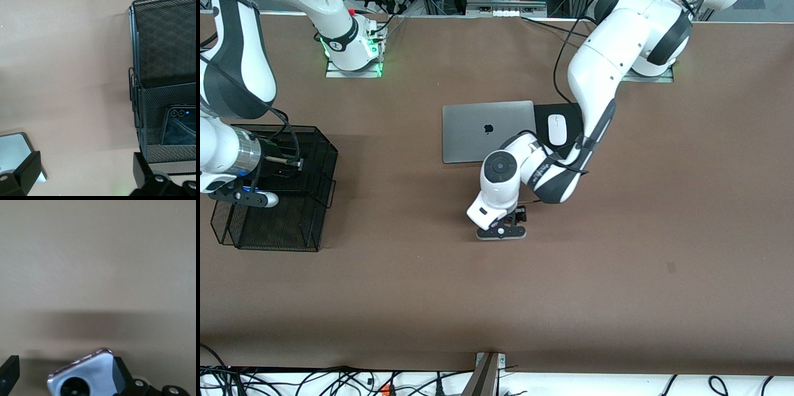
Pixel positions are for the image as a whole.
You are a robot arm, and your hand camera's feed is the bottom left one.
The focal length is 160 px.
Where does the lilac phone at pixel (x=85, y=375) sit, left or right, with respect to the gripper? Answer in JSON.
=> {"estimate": "right"}
